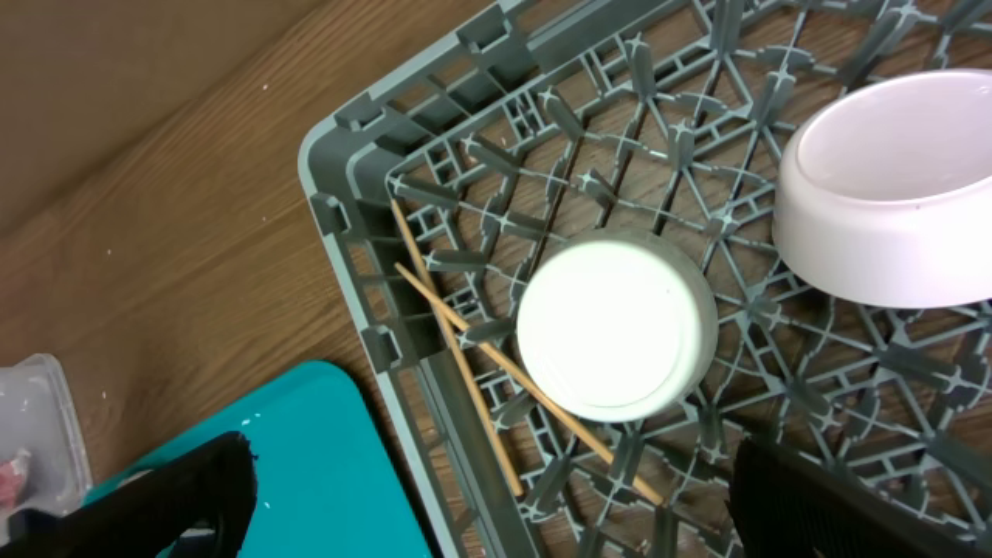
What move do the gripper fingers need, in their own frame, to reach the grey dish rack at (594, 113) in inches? Right by 2.8 in / up by 1.1 in / forward by 11.9 in.
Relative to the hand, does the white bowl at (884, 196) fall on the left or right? Right.
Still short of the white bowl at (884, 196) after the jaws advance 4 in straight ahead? Yes.
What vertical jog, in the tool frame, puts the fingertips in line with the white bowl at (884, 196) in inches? Up by 0.6 in.
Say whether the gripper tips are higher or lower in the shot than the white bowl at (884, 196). Lower.
